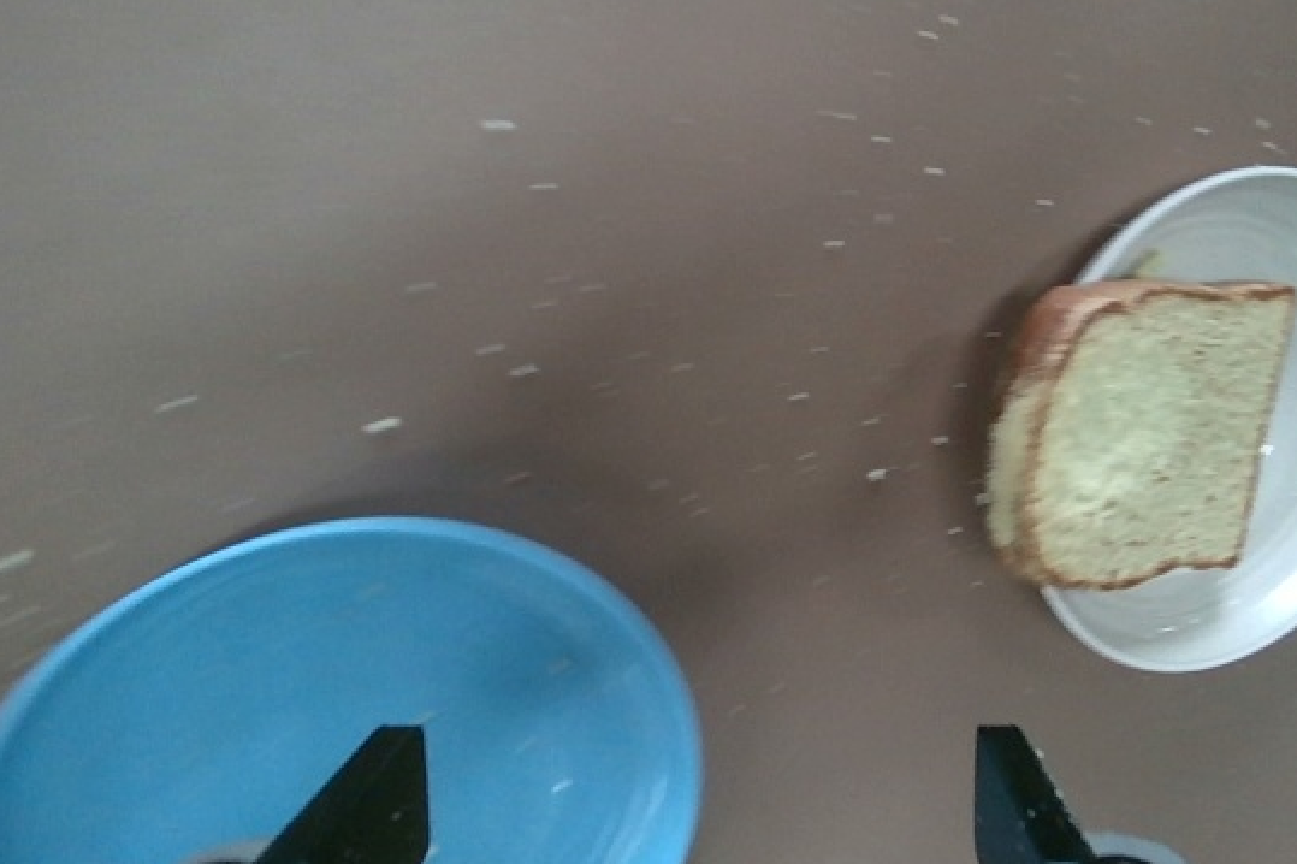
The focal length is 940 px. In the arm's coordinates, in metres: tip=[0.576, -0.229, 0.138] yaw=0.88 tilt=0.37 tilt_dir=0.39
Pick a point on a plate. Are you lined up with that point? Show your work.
Plate: pixel (164, 742)
Where the gripper would land: (583, 481)
Error right in the picture ≈ -0.124 m
Error up in the picture ≈ -0.059 m
Picture right, in the arm's axes = (cos(yaw), sin(yaw)) = (cos(0.88), sin(0.88)) = (0.637, 0.771)
Picture up, in the arm's axes = (-sin(yaw), cos(yaw)) = (-0.771, 0.637)
Move = error right * picture right + error up * picture up = -0.124 * (0.637, 0.771) + (-0.059) * (-0.771, 0.637) = (-0.033, -0.133) m
New position = tip + move = (0.576, -0.229) + (-0.033, -0.133) = (0.543, -0.362) m
Length of the move = sqrt((-0.033)^2 + (-0.133)^2) = 0.137 m
Lined up (within 0.02 m)? 0.137 >= 0.02, so no
